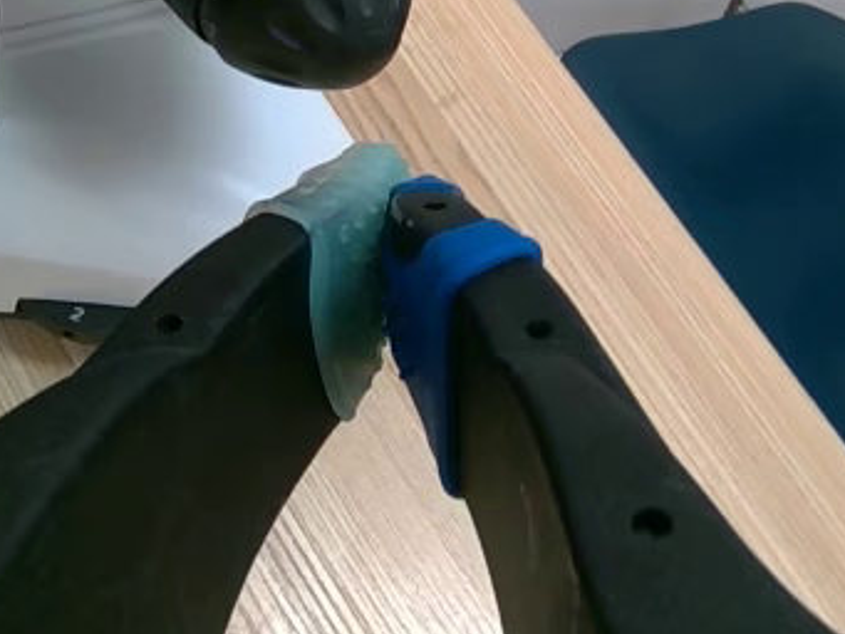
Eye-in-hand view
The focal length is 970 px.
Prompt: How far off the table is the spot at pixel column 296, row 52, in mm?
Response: 126mm

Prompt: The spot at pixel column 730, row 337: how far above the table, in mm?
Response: 0mm

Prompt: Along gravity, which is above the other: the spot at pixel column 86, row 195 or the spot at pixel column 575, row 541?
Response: the spot at pixel column 575, row 541

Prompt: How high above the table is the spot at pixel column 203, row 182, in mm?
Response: 54mm

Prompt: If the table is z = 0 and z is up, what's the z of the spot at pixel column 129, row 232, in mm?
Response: 49mm

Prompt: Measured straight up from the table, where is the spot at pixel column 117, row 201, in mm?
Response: 53mm

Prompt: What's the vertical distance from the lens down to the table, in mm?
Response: 270mm

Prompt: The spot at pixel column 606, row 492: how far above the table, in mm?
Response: 211mm

